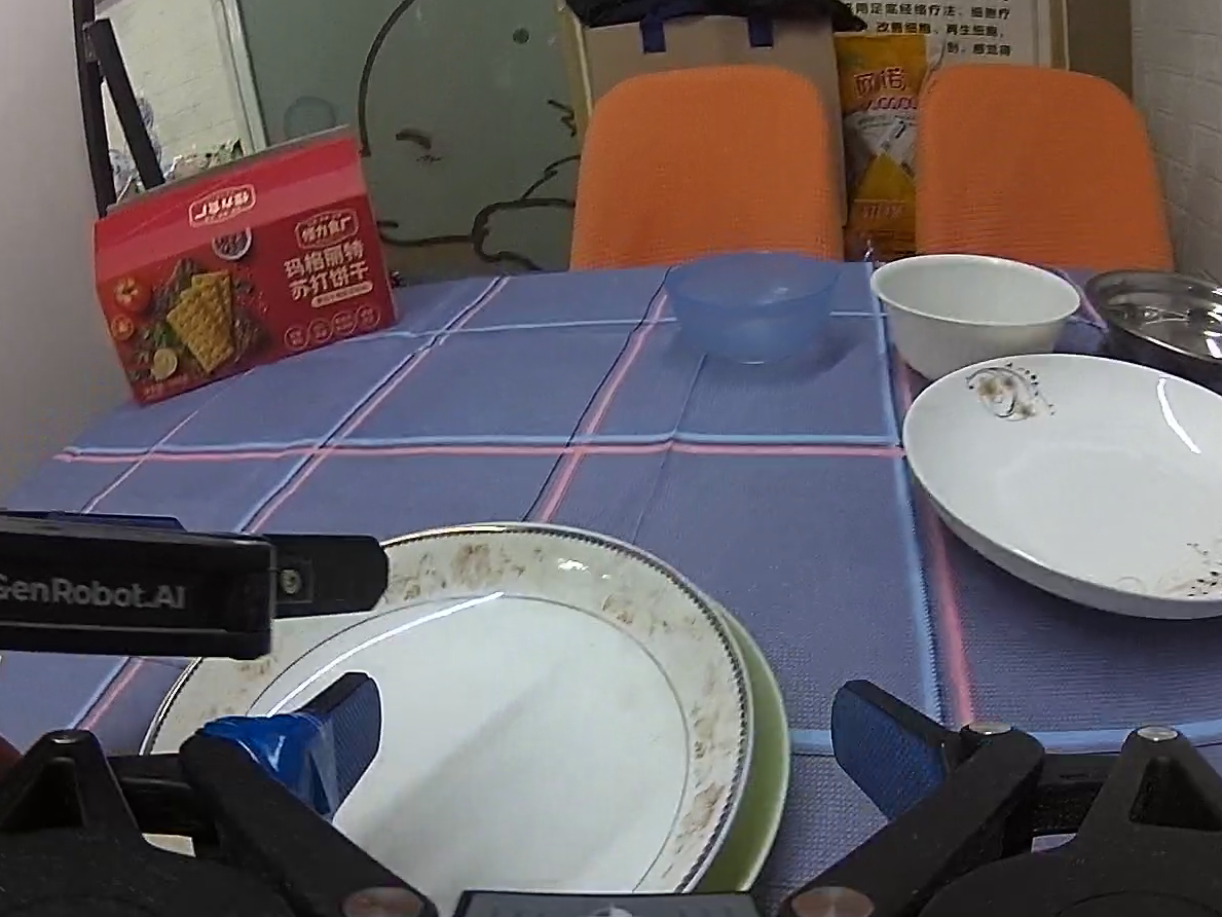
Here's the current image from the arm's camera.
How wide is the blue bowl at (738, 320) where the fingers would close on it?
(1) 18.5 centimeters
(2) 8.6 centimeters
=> (2) 8.6 centimeters
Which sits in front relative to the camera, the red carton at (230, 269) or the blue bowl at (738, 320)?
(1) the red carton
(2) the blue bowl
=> (2) the blue bowl
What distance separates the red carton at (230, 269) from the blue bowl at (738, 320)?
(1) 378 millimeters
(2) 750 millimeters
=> (1) 378 millimeters
